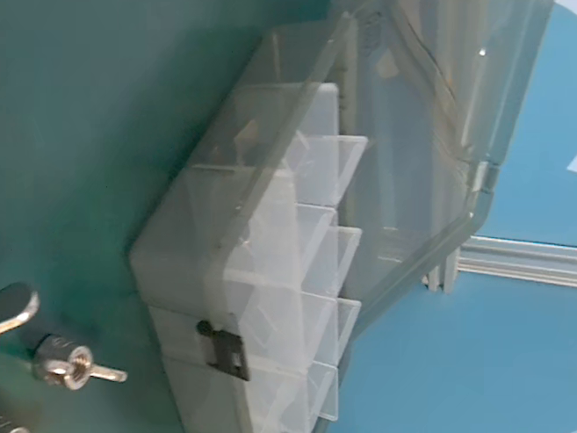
**Could you work out the distance between the organizer box at x=188, y=305 and point x=191, y=198?**
Taking depth into account, the organizer box at x=188, y=305 and point x=191, y=198 are 47 millimetres apart.

**how far is it point x=214, y=107 to point x=13, y=46**
The distance separating point x=214, y=107 and point x=13, y=46 is roughly 157 millimetres.

**Tell me which of point x=350, y=138 and the organizer box at x=188, y=305 is more distant from the lens.**
Between point x=350, y=138 and the organizer box at x=188, y=305, the more distant from the lens is point x=350, y=138.

